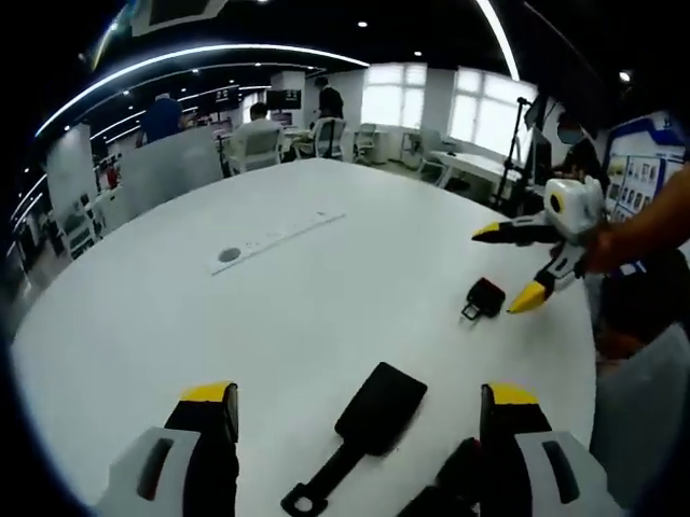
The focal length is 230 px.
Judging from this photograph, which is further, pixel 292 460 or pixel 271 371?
pixel 271 371

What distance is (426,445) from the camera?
0.155m

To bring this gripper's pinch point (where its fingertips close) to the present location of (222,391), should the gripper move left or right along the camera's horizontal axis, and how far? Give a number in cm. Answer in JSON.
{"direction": "left", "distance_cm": 6.2}

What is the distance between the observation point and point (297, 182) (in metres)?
0.680

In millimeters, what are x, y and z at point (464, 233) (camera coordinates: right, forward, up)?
(246, 473, 100)

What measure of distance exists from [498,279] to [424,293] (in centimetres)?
16.2

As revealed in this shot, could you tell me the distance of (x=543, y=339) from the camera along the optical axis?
0.244 metres

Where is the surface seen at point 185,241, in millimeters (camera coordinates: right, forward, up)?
(-358, 380, 74)

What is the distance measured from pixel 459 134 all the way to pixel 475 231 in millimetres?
4127

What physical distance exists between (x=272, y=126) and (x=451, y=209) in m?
2.192

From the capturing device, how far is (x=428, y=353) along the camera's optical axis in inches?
9.21

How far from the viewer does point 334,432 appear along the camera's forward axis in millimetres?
164

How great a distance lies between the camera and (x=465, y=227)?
0.499 metres

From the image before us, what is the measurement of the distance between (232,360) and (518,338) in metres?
0.357

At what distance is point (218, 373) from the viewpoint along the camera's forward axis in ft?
0.630

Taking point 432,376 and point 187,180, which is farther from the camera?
point 187,180

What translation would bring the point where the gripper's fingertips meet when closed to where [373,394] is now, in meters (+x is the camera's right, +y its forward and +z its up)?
(0.011, 0.054, -0.038)

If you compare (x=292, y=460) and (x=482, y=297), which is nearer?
(x=292, y=460)

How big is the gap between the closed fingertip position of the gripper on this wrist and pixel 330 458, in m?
0.096

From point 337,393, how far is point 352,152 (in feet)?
13.142

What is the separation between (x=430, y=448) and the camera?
6.00 inches

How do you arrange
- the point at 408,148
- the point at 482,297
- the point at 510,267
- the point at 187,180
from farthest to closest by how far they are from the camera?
the point at 408,148 → the point at 187,180 → the point at 510,267 → the point at 482,297

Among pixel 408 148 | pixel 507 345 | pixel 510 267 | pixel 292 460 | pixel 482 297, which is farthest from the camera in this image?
pixel 408 148

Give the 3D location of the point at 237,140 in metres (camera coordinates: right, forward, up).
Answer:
(-1.226, 1.825, 1.416)

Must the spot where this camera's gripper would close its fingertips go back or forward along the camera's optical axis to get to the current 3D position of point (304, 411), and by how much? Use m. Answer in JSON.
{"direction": "forward", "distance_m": 0.061}

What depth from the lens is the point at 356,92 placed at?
401.1 centimetres

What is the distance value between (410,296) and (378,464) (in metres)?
0.214
